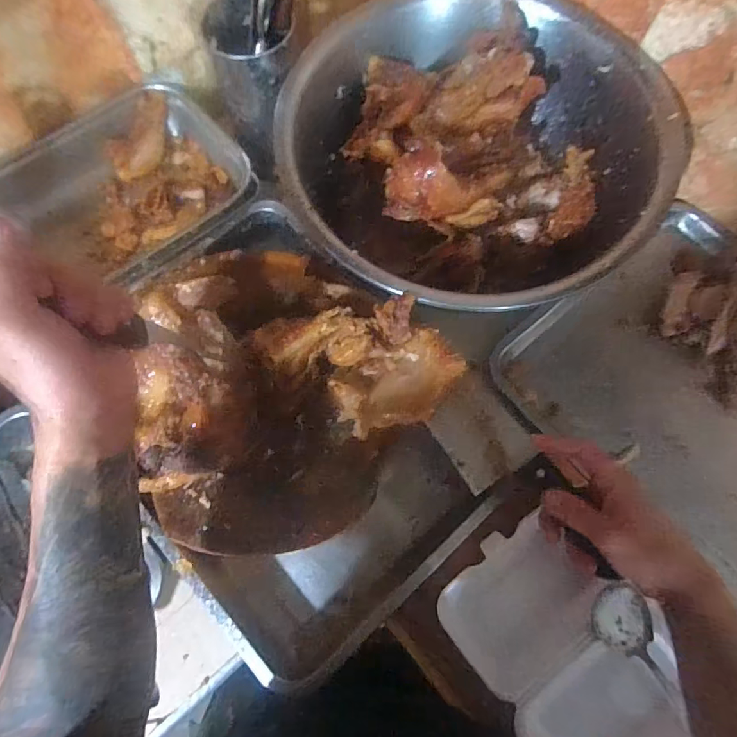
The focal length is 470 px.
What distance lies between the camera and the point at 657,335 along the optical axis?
0.557m

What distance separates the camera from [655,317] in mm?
559

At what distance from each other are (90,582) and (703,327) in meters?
0.632

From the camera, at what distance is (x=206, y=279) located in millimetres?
503

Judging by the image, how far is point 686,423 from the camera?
529 mm

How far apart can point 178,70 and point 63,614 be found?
24.40 inches

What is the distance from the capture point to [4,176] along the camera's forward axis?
56.6 centimetres

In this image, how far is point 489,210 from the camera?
0.524m

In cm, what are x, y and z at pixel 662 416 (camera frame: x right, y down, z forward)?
(33.2, 5.7, 53.6)

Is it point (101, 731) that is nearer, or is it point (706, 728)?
point (101, 731)

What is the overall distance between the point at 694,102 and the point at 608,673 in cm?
59.3

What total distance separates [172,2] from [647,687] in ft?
2.794

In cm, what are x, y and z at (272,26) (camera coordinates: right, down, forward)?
(-9.6, -33.7, 48.7)

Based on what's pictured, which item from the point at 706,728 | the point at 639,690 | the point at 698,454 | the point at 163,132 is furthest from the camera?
the point at 163,132

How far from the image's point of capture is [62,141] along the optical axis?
1.935ft

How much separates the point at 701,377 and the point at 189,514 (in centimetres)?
56.5

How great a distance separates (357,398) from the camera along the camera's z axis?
0.433 meters

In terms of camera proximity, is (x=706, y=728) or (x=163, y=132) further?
(x=163, y=132)

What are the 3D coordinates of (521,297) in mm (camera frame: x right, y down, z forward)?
(147, -66, 463)

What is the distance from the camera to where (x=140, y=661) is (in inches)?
11.46

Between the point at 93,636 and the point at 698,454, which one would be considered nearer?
the point at 93,636

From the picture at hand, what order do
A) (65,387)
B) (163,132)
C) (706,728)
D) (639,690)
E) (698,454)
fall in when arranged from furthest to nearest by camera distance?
(163,132) → (698,454) → (639,690) → (706,728) → (65,387)

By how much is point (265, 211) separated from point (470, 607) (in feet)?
1.593
